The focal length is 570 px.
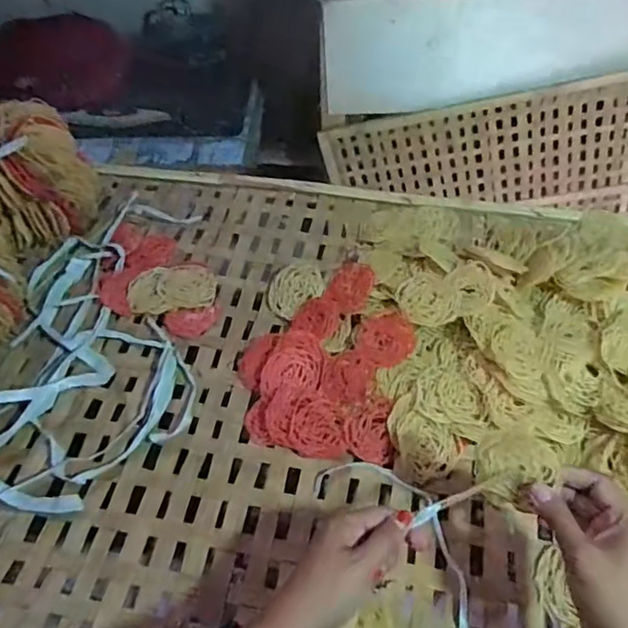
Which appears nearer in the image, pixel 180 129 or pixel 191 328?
pixel 191 328

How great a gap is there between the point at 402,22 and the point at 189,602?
1.187 metres

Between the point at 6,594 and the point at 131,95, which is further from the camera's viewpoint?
the point at 131,95

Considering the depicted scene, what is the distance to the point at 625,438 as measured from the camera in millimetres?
558

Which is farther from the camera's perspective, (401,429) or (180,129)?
(180,129)

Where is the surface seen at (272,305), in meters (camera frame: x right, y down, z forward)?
(-0.049, -0.010, 0.710)

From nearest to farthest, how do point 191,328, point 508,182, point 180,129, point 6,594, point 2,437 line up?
point 6,594
point 2,437
point 191,328
point 508,182
point 180,129

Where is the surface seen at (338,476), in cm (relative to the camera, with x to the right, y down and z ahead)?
(2.7, 16.5, 58.4)

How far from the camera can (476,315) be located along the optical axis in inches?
24.37

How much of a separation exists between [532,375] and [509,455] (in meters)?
0.083

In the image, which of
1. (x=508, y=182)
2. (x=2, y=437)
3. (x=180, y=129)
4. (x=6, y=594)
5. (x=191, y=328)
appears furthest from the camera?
(x=180, y=129)

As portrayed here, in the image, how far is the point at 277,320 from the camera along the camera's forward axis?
70.3 centimetres

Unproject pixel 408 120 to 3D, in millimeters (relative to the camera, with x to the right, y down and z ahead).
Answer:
(237, -475, 1390)

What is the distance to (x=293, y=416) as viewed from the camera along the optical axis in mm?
607

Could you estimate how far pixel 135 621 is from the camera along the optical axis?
52.3 cm

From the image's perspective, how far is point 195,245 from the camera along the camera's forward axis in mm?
788

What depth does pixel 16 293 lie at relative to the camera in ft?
2.255

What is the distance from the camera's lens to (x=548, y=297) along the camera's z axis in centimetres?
67.4

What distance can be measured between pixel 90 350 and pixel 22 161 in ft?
0.782

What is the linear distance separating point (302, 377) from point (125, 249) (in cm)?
31.8

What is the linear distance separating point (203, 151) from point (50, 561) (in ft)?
4.302

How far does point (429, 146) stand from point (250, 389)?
99.6 cm

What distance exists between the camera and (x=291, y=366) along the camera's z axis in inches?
24.93
